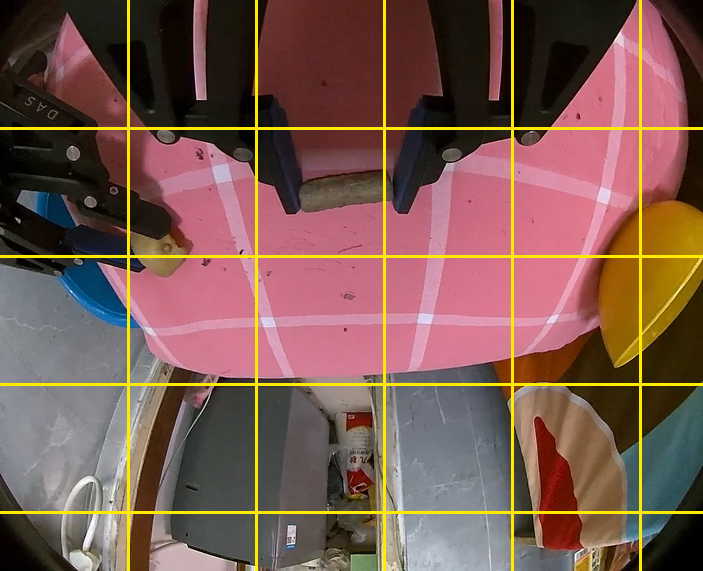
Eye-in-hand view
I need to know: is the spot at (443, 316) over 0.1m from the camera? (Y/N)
Y

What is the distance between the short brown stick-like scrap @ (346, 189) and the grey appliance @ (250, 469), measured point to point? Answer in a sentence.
The real-world distance between the short brown stick-like scrap @ (346, 189) and the grey appliance @ (250, 469) is approximately 1.029m.

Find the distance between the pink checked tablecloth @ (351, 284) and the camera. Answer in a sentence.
The estimated depth of the pink checked tablecloth @ (351, 284) from the camera is 0.158m.

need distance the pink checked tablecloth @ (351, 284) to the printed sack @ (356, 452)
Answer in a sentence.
The 3D distance between the pink checked tablecloth @ (351, 284) and the printed sack @ (356, 452) comes to 1.384m.

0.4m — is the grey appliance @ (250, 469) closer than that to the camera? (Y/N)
N

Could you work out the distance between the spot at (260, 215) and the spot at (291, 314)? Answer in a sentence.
A straight line from the spot at (260, 215) to the spot at (291, 314) would be 0.072m long.

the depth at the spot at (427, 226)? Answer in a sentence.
The estimated depth of the spot at (427, 226) from the camera is 0.133m.

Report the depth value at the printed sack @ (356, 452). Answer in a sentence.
The range from the camera to the printed sack @ (356, 452) is 1.190m.

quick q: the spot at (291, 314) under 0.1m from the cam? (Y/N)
N

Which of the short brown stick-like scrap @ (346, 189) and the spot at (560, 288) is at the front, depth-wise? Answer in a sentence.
Of the spot at (560, 288) and the short brown stick-like scrap @ (346, 189), the one nearer the lens is the short brown stick-like scrap @ (346, 189).

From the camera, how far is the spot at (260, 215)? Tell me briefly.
The spot at (260, 215) sits 0.129m from the camera.

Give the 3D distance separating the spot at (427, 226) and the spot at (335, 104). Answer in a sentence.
As the crow flies, the spot at (427, 226) to the spot at (335, 104) is 0.074m.

